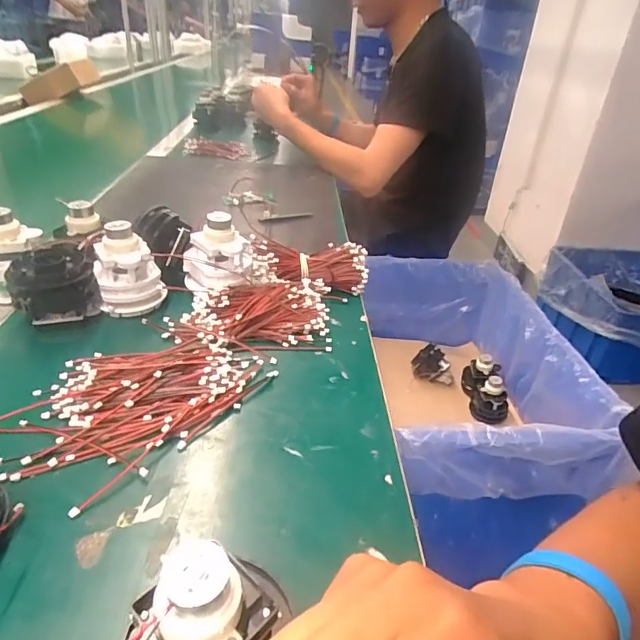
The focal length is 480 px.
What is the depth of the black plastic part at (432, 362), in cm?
99.8
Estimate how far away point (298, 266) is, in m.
0.513
